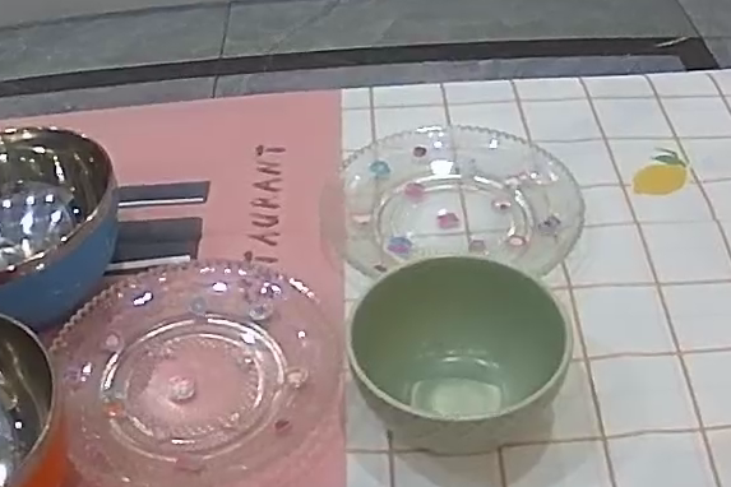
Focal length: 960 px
Side to side, the width of the green bowl at 458,344 is about 9.8 cm.
Depth comparison of the green bowl at 458,344 and the blue steel bowl at 4,223: the farther is the blue steel bowl.
